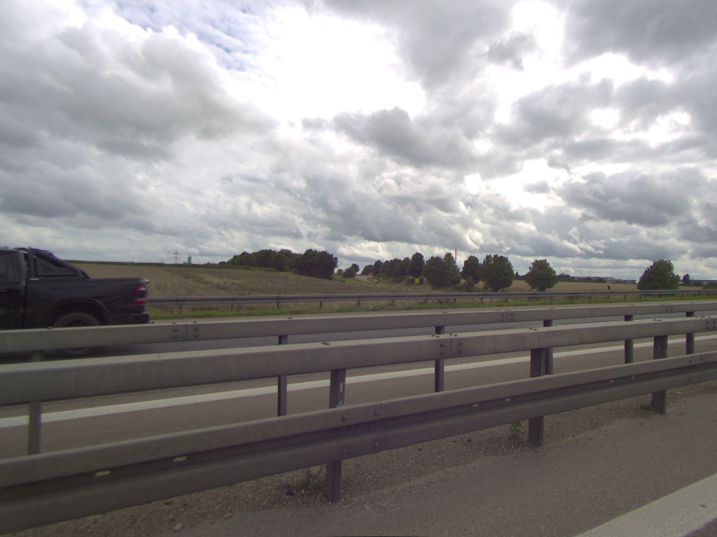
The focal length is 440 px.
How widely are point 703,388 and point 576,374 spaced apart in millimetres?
1527

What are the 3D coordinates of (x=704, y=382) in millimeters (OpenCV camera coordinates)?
(4719, 1497, 5767)

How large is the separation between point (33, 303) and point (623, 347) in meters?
10.3

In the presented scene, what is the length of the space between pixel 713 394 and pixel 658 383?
1947 millimetres

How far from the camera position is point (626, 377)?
4023mm

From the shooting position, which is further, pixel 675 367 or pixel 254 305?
pixel 254 305

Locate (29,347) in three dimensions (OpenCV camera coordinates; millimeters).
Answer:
(-2586, 597, 3609)

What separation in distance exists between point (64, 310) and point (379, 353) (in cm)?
756

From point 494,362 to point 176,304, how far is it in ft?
20.5

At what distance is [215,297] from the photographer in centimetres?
971

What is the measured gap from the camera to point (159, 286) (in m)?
9.06

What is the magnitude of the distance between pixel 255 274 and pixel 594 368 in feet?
22.7

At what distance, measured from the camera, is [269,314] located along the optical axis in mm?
4475

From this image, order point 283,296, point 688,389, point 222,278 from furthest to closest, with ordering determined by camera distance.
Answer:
1. point 283,296
2. point 222,278
3. point 688,389

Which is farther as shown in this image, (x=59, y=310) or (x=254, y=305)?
(x=254, y=305)

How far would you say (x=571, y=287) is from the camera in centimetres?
2853

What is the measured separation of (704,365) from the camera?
4649 millimetres

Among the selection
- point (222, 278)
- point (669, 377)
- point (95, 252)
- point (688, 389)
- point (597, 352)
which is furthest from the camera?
point (222, 278)

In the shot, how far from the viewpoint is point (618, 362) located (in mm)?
7141

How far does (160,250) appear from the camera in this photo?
31.0 feet

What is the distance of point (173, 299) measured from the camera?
9.12 meters

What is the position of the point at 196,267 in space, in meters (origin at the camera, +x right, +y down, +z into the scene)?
(-3.36, -0.01, 9.40)

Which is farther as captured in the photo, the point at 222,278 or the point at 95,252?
the point at 222,278
